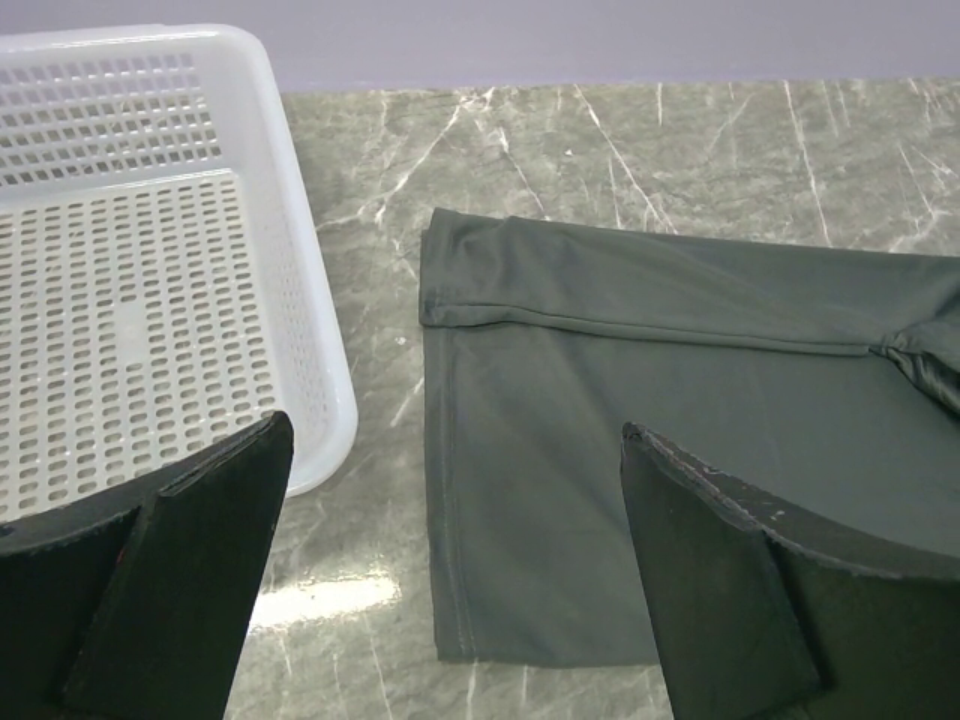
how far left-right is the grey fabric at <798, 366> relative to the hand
From here, 253 millimetres to the right.
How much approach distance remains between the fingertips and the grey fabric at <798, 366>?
About 210 millimetres along the axis.
